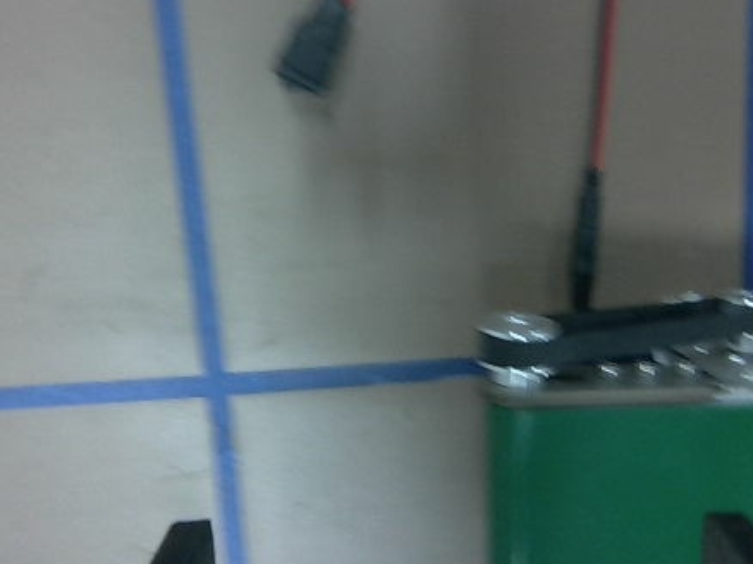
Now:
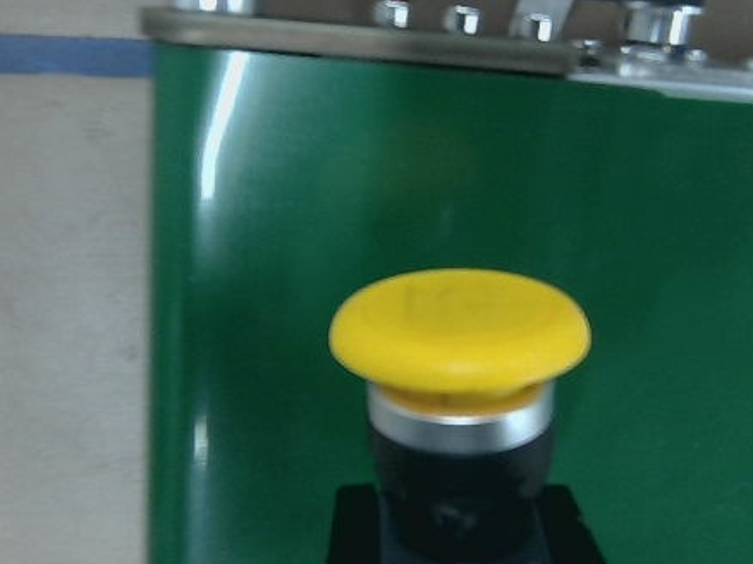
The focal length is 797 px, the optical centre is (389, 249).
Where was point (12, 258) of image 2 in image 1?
[409, 491]
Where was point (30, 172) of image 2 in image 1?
[420, 441]
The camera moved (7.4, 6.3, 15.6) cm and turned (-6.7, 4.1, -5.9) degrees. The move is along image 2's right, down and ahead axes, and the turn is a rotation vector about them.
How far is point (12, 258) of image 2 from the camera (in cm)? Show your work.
Match in image 1: (409, 491)
Lens distortion: small
Without the rotation = (409, 491) rotated by (6.7, -4.1, 5.9) degrees = (333, 391)
Parallax in x = 333 - 12 = 321 px
Pixels from centre = 333 - 389 = -56 px
Depth = (focal length * move right - pixels from centre * move ahead) / parallax = (797 * 7.4 - (-56) * 15.6) / 321 = (5897.8 - (-873.6)) / 321 = 6771.4 / 321 = 21.1 cm
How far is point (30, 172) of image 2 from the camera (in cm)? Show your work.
Match in image 1: (420, 441)
Lens distortion: small
Without the rotation = (420, 441) rotated by (6.7, -4.1, 5.9) degrees = (348, 344)
Parallax in x = 348 - 30 = 318 px
Pixels from centre = 348 - 389 = -41 px
Depth = (focal length * move right - pixels from centre * move ahead) / parallax = (797 * 7.4 - (-41) * 15.6) / 318 = (5897.8 - (-639.6)) / 318 = 6537.4 / 318 = 20.6 cm
